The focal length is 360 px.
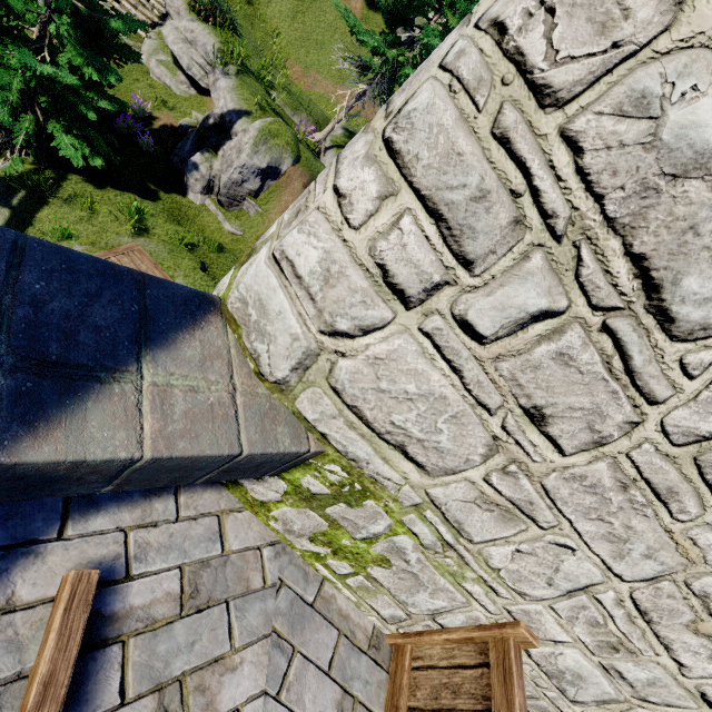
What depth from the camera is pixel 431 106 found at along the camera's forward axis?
133 cm

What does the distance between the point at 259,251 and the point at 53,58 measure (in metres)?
10.7

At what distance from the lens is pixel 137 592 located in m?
2.00

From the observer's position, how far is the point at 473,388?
1688 millimetres

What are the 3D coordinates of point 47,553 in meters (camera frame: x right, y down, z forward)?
(-1.56, 1.00, 1.80)

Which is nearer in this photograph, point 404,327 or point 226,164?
point 404,327

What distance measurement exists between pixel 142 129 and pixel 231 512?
1383 cm

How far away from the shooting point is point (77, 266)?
1.55m

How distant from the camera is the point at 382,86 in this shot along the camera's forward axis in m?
13.1

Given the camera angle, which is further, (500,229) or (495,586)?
(495,586)

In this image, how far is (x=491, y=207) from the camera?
51.1 inches

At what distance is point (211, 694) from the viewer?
2027 mm

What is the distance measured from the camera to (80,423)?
50.5 inches

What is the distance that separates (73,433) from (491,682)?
293 centimetres

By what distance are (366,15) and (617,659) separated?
27.4 meters

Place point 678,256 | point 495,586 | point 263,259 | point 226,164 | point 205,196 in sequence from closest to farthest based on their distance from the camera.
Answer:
1. point 678,256
2. point 263,259
3. point 495,586
4. point 226,164
5. point 205,196

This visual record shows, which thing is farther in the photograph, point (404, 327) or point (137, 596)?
point (137, 596)

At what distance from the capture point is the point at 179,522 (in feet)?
7.64

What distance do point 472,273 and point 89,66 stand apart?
1132 cm

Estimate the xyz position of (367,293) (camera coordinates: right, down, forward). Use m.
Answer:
(0.05, -0.28, 1.59)

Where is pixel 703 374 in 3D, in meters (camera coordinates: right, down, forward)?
(1.36, 0.07, 1.39)

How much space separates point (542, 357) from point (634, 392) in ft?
1.31

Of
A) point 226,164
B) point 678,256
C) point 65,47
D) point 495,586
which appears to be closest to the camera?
point 678,256
